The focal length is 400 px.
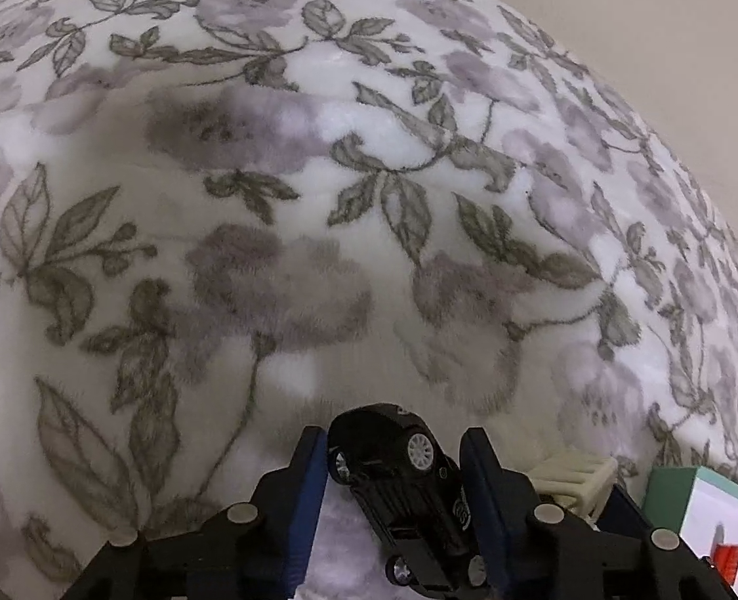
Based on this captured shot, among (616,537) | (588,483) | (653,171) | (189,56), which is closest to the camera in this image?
(616,537)

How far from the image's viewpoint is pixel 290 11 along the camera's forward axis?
187 mm

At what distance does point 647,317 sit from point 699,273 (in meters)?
0.112

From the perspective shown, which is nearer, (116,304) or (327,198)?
(116,304)

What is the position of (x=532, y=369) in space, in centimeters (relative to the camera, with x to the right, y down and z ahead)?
(6.9, 2.8, 15.8)

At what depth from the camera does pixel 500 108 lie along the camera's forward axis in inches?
8.14

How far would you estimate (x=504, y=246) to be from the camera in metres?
0.171

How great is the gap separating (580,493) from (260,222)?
141 millimetres

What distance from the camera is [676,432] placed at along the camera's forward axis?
0.179 meters

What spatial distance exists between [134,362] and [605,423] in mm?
200

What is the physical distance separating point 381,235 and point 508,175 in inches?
3.02

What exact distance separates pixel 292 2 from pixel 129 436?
239 millimetres

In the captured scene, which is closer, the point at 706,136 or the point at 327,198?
the point at 327,198

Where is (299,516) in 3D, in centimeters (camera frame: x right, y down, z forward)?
(-1.6, 4.8, 8.0)

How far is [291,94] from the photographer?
0.156 m

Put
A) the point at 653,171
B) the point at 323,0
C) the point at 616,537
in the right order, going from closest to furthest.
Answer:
1. the point at 616,537
2. the point at 323,0
3. the point at 653,171

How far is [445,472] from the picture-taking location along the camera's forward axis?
10.3cm

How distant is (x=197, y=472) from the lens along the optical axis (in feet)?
0.359

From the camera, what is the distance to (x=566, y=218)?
0.610ft

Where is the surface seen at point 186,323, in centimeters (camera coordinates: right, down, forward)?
(-6.0, 0.7, 12.3)

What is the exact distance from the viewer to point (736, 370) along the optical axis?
0.226 meters

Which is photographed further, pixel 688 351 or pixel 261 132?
pixel 688 351

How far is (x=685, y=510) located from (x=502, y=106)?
0.240m
